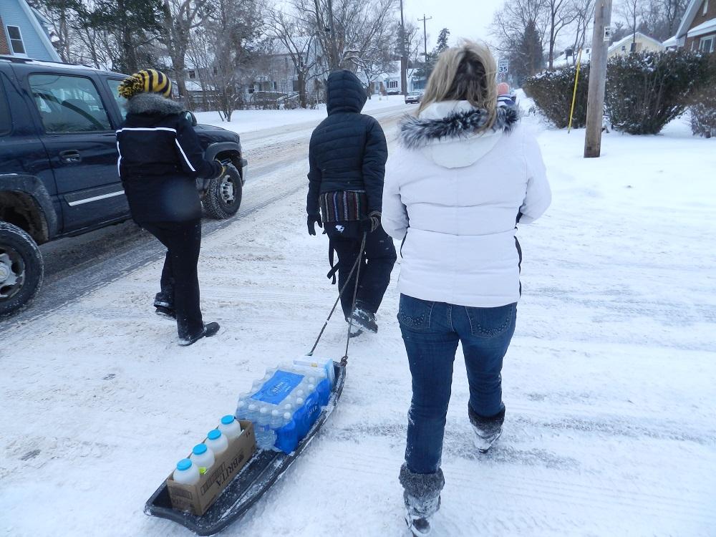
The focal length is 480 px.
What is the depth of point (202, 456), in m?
2.16
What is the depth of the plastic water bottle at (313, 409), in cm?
266.6
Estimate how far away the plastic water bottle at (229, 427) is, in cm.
235.7
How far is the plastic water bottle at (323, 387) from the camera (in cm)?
281.2
